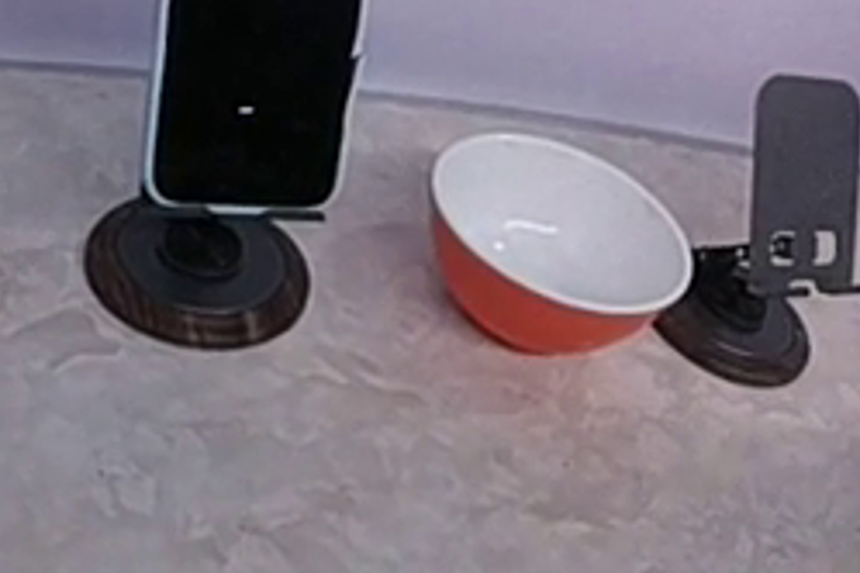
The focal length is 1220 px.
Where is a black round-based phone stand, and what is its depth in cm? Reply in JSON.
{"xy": [184, 277], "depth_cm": 48.4}
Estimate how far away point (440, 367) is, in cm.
49.9
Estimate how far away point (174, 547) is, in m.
0.408
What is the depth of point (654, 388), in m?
0.526
